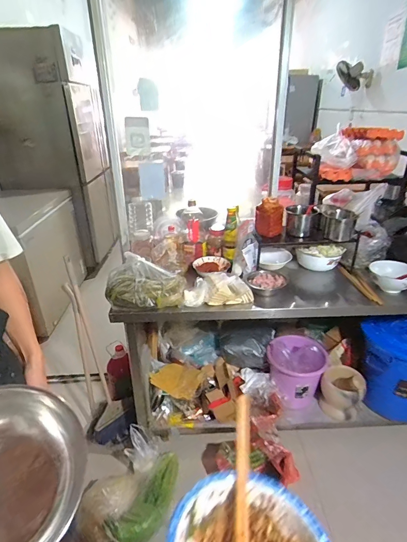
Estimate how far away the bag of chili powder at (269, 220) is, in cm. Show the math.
Edges: (269, 197), (269, 238)
True size ≈ 17.1 cm
Size in the image = 238 - 197 = 41 px
Focal length ≈ 330 px
Depth = focal length · true size / size in the image = 330 · 17.1 / 41 = 137.6 cm
